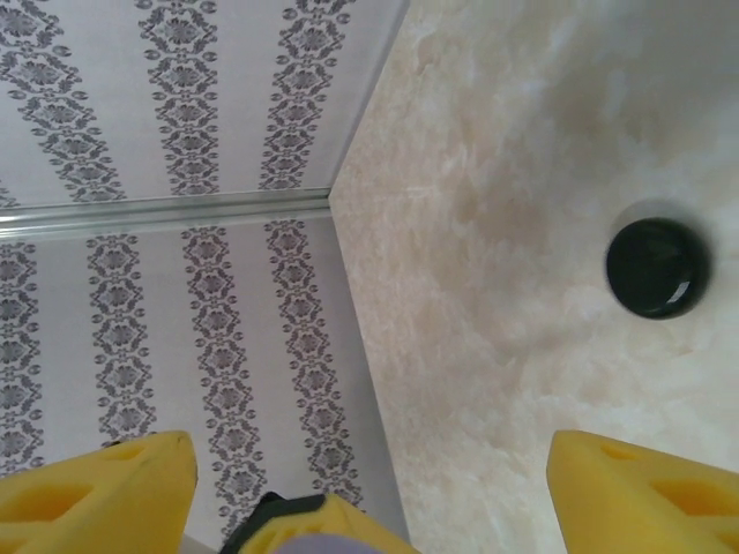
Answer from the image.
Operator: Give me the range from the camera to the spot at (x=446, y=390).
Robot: 45.8 cm
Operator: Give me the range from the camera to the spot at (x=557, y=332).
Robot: 30.1 cm
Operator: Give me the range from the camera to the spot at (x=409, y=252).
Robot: 49.4 cm
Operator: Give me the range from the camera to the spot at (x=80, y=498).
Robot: 6.9 cm
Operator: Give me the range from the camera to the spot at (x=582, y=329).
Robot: 28.0 cm
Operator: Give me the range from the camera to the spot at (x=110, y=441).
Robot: 60.9 cm
